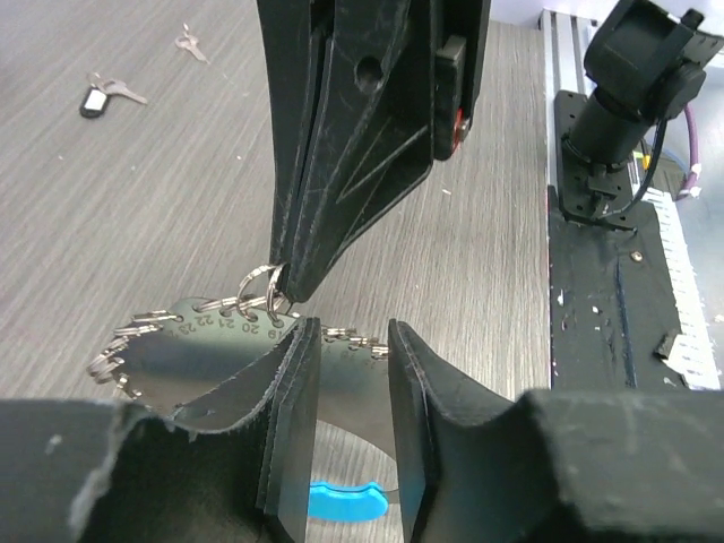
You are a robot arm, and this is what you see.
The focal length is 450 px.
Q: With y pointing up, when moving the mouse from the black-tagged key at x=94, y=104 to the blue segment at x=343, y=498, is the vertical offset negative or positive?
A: negative
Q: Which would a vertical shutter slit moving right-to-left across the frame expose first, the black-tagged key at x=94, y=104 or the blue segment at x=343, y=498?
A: the blue segment
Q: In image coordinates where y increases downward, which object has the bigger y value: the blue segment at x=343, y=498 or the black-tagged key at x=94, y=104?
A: the blue segment
